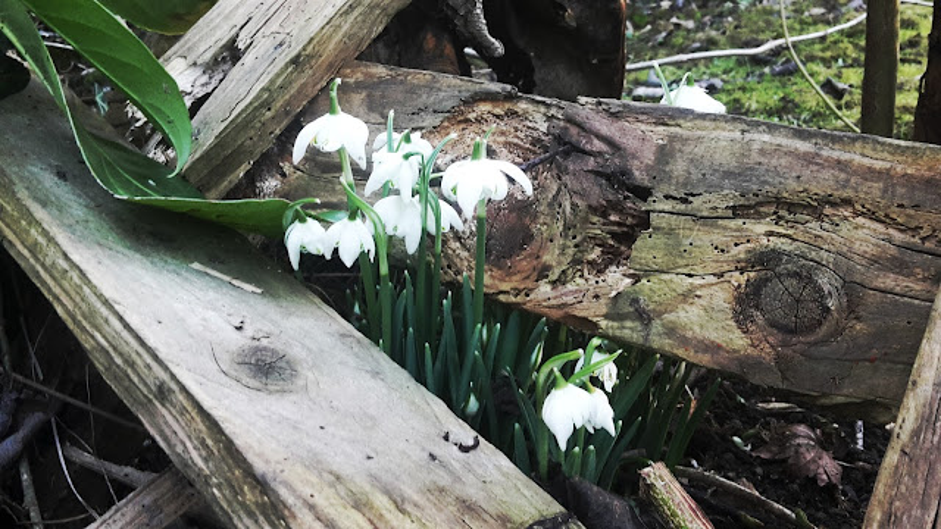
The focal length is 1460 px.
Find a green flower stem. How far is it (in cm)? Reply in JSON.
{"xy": [380, 249], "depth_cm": 55.1}
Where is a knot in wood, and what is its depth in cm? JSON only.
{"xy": [791, 303], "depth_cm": 52.7}
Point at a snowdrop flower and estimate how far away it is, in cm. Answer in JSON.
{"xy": [480, 180], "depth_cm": 50.8}
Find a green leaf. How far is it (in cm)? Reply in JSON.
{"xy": [228, 212], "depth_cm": 58.3}
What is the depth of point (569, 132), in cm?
57.9
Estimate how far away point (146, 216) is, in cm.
59.4
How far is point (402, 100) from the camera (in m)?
0.64
